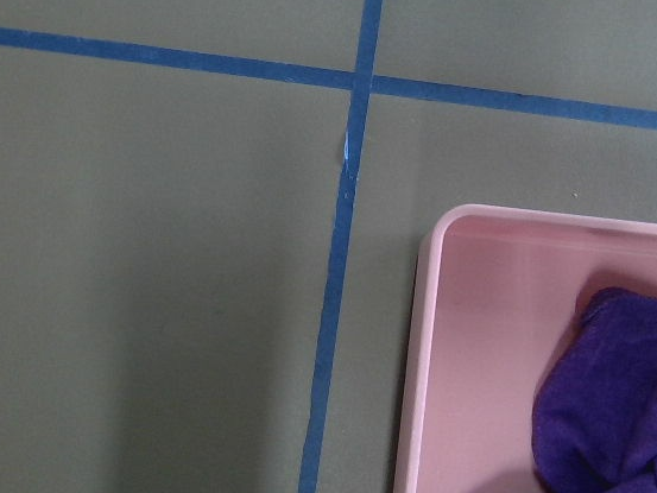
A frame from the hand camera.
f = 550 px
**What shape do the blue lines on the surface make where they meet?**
They form a cross shape.

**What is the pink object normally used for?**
Holding or storing items

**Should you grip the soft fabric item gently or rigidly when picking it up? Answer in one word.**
Gently

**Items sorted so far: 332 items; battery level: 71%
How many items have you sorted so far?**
332 items

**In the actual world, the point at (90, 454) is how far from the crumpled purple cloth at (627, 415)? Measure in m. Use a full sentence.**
Taking depth into account, the point at (90, 454) and the crumpled purple cloth at (627, 415) are 0.297m apart.

